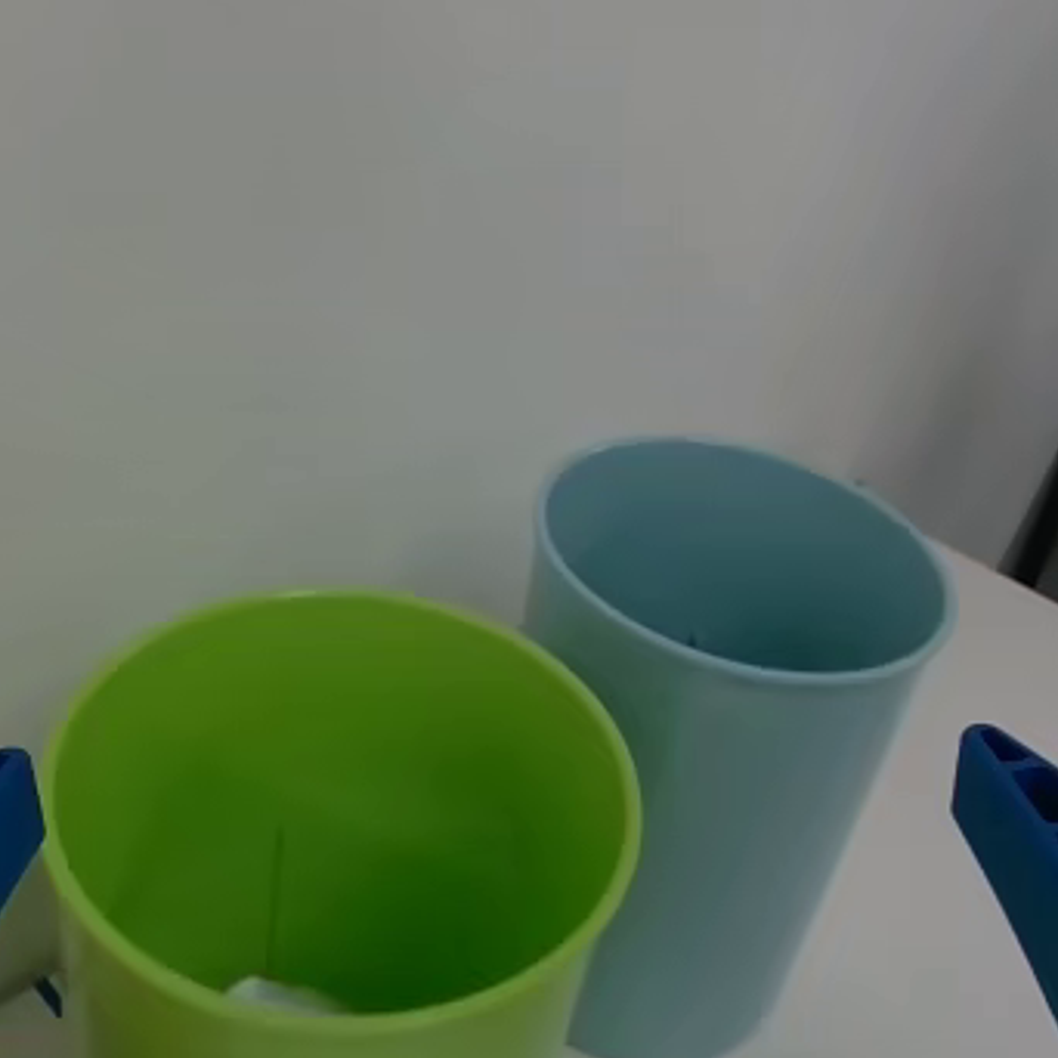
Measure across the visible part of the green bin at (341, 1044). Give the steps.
Physical size: about 13.2 cm
Edge pixels: (69, 1003), (573, 1003)
Size in the image = 573 - 69 = 504 px
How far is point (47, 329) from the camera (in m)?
0.41
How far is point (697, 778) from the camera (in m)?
0.43
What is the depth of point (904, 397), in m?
1.01
